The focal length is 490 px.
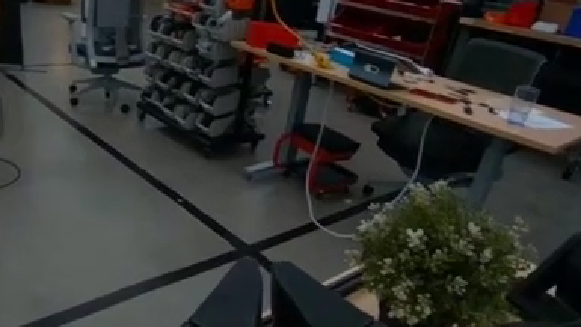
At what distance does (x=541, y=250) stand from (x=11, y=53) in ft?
15.911

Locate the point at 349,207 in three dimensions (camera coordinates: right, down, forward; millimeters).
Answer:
(362, 283, 3171)

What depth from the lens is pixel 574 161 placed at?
455.9cm

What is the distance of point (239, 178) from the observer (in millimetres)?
3288

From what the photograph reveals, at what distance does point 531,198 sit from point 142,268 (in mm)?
2928

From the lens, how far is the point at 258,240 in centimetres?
259.7

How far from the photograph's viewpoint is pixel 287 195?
10.435 feet

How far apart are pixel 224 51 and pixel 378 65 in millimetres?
1331

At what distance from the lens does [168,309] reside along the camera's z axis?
195.9 cm

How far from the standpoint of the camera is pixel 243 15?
3417mm

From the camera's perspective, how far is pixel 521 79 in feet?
9.208

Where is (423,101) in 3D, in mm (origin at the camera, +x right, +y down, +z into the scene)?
(598, -278, 2383)

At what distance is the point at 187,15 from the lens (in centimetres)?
360.7

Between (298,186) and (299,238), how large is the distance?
2.239 ft

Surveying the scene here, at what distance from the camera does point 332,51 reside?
3030mm

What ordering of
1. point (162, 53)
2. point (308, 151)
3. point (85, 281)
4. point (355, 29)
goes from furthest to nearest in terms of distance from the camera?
point (355, 29), point (162, 53), point (308, 151), point (85, 281)

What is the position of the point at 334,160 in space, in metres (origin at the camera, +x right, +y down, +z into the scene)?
(0.274, -0.013, 3.290)

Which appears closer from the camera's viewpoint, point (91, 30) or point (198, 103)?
point (198, 103)

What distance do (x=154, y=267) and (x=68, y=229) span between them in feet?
1.762

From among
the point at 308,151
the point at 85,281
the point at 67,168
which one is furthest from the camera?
the point at 308,151

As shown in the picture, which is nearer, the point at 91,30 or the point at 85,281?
the point at 85,281

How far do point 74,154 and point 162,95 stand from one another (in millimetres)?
899

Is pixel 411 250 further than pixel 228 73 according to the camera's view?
No
